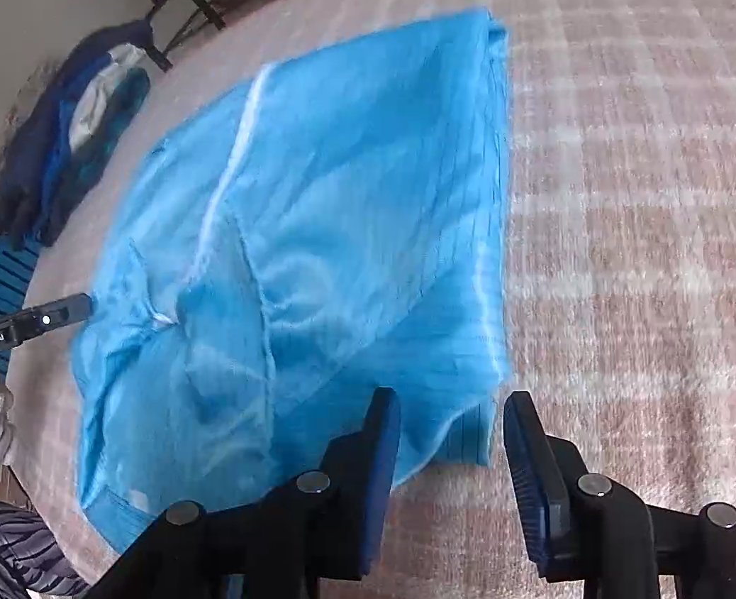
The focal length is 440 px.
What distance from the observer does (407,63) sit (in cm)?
19.9

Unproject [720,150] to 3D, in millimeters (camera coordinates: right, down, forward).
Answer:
(154, -67, 139)

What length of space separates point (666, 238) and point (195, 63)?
595 mm

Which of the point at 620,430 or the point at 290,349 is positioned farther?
the point at 290,349

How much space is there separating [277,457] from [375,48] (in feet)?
0.677

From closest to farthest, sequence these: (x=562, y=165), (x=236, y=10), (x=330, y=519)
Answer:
(x=330, y=519)
(x=562, y=165)
(x=236, y=10)

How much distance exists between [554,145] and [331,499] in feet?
0.586

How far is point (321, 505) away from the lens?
72mm

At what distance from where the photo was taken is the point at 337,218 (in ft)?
0.571

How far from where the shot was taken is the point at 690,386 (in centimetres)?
11.6

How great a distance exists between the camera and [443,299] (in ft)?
0.418

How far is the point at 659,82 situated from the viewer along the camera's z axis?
0.550ft

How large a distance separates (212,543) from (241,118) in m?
0.248

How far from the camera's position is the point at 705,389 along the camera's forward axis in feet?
0.370

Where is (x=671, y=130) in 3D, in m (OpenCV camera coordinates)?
(0.137, -0.079, 0.155)

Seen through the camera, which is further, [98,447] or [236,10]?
[236,10]

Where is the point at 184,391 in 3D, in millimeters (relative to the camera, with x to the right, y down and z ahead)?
(-80, 39, 173)

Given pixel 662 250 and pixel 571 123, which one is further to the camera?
pixel 571 123

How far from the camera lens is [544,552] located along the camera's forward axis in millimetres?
60

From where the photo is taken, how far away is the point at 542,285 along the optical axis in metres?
0.159

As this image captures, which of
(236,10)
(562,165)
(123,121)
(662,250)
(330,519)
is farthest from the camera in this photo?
(236,10)

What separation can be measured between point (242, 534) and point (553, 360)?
11.9 centimetres

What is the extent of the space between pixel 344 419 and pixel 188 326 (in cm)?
9.5
